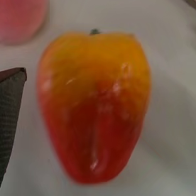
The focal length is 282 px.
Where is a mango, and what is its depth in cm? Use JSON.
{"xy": [94, 102], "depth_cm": 11.3}
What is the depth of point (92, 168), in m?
0.112
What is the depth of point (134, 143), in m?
0.122
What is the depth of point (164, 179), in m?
0.128
